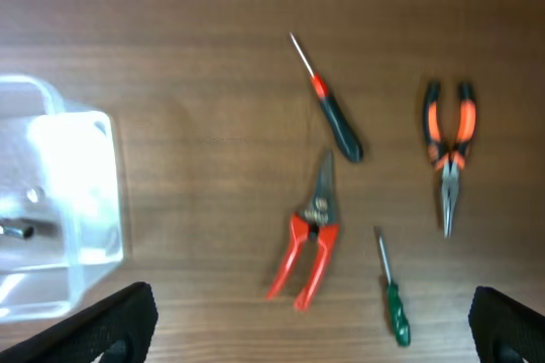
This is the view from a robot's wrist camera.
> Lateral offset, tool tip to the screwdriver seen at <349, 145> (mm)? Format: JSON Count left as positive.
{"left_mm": -37}
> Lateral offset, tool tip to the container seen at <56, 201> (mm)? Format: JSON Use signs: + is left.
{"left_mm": 267}
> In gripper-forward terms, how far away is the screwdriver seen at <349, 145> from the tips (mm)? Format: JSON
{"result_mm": 249}
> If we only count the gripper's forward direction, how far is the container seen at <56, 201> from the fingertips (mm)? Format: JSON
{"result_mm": 223}
